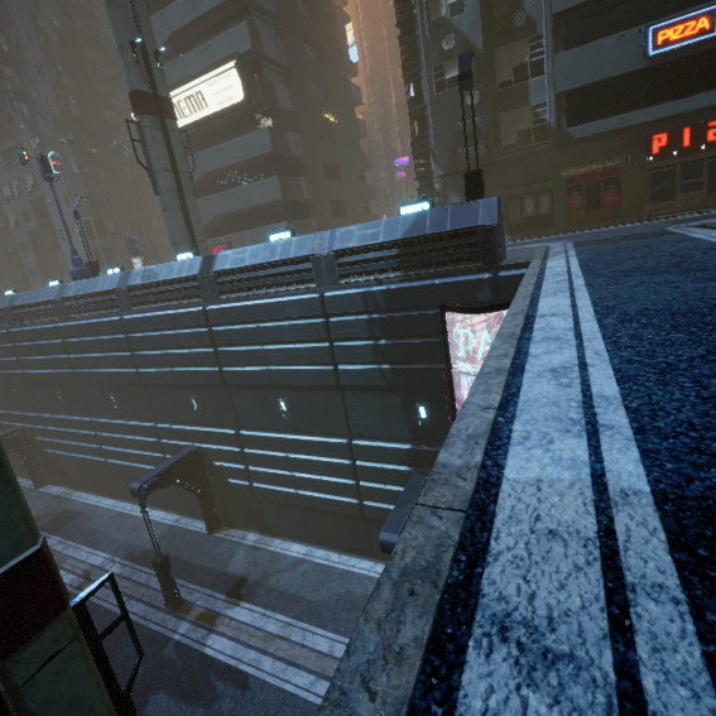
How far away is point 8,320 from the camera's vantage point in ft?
84.4

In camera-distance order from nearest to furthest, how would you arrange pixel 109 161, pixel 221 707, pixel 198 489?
pixel 221 707 < pixel 198 489 < pixel 109 161

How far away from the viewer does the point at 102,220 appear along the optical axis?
42.9 m

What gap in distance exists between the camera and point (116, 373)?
21.6m

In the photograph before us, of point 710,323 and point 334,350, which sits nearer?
point 710,323

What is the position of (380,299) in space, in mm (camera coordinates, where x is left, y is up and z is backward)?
(-742, 2000, -13736)

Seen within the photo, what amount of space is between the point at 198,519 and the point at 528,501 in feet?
80.4

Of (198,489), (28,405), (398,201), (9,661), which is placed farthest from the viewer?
(398,201)

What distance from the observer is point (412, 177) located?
59.6 meters

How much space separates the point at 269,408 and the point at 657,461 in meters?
16.6

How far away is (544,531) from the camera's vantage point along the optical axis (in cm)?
197

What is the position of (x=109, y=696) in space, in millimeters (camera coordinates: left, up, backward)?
(4131, -5586, -6721)

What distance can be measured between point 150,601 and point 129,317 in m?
13.1

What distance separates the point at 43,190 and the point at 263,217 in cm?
2976

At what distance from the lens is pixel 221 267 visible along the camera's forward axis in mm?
16956

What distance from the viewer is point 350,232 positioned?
14.3 meters

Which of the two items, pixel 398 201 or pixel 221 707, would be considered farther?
pixel 398 201

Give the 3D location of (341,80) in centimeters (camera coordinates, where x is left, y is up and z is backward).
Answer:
(152, 2460, -3493)

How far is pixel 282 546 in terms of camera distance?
19.8 meters

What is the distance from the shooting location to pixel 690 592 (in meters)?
1.57

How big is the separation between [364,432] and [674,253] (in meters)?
11.1

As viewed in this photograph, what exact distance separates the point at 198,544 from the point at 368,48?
5619 cm

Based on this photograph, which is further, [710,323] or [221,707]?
[221,707]
